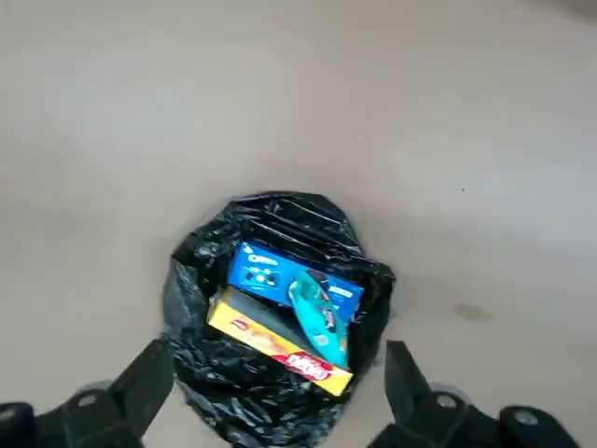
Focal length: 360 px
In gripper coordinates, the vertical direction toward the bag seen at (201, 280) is down.
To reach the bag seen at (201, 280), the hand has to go left.
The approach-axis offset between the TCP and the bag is 33 cm.
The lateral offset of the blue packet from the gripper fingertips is 4 cm left.
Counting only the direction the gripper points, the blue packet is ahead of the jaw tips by 33 cm.
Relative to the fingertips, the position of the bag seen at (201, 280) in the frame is higher.
